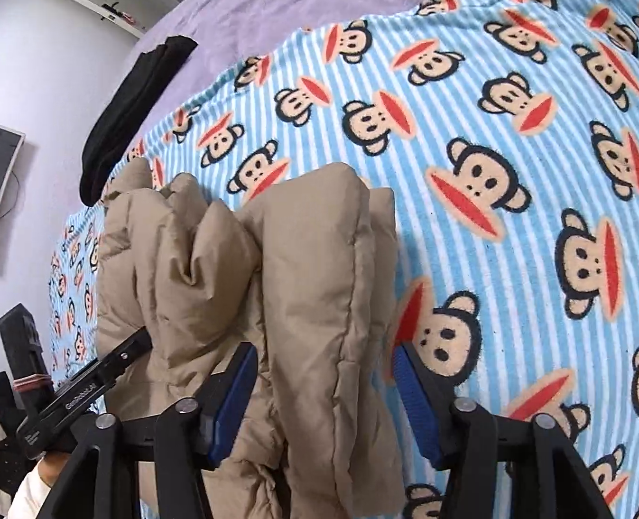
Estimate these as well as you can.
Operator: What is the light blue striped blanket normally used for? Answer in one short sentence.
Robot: It is normally used to keep someone warm in bed.
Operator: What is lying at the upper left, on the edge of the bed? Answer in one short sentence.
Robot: It is a folded piece of black cloth.
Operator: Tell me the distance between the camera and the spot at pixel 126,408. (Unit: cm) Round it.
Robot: 18 cm
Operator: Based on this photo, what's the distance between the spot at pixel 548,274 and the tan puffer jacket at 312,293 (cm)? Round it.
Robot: 17 cm
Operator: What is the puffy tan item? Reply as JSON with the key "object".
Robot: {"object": "folded padded jacket"}
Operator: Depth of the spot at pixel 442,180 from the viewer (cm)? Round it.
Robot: 22 cm
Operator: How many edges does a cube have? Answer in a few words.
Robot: Twelve edges
